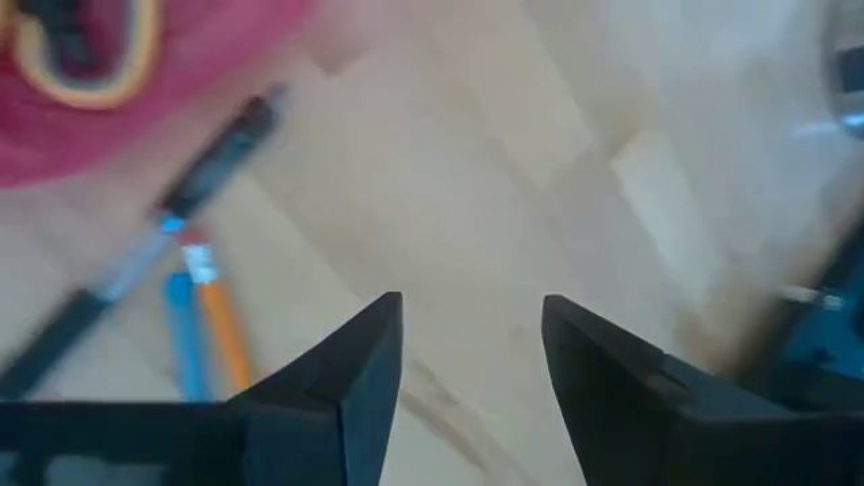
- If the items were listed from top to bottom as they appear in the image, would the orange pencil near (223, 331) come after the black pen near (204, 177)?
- Yes
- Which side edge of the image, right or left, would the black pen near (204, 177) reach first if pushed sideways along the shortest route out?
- Left
